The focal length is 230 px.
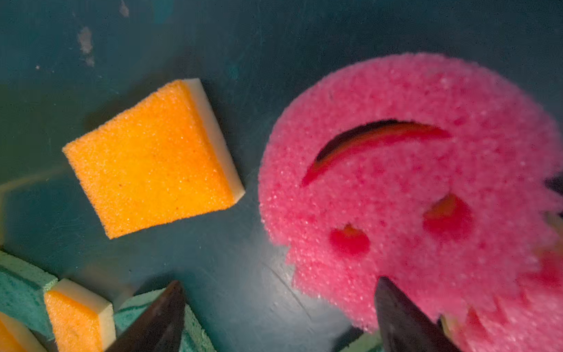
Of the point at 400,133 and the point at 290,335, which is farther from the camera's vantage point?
the point at 290,335

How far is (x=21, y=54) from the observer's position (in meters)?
0.17

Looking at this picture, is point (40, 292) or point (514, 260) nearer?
point (514, 260)

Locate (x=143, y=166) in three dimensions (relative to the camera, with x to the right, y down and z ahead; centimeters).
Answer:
(-8.5, -0.6, 13.9)

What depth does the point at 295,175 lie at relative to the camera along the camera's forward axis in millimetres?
103

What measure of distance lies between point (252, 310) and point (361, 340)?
0.08 meters

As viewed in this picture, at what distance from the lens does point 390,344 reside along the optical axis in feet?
0.29

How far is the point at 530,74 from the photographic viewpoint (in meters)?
0.09

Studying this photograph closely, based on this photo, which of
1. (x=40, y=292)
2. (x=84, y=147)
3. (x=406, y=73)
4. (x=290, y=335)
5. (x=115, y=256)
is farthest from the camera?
(x=40, y=292)

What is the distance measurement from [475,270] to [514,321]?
0.02 m

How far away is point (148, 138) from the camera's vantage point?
13.0 centimetres

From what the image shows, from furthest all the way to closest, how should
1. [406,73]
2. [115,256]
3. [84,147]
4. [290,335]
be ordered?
1. [115,256]
2. [290,335]
3. [84,147]
4. [406,73]

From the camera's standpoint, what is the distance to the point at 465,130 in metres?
0.08

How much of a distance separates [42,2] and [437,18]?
0.790 feet

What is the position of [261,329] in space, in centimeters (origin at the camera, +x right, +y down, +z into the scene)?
(-1.6, 10.8, 18.6)

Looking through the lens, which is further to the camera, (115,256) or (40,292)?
(40,292)

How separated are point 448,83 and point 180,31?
13.2 centimetres

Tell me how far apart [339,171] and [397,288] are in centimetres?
4.4

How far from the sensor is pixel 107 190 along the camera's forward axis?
156mm

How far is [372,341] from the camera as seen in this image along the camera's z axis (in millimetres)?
143

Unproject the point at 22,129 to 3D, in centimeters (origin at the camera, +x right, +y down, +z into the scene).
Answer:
(-23.2, -3.9, 19.8)

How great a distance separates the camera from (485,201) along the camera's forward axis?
87mm

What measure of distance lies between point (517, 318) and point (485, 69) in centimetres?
8.8
